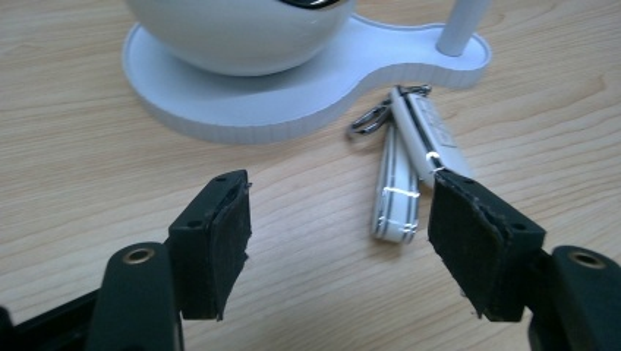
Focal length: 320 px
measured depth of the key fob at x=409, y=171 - 16.0 centimetres
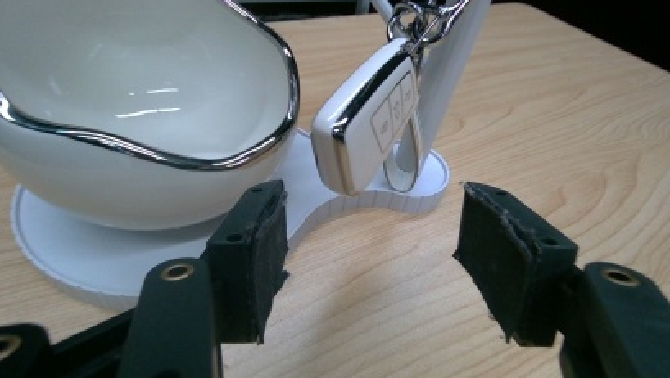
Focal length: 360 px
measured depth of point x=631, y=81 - 41.0 centimetres
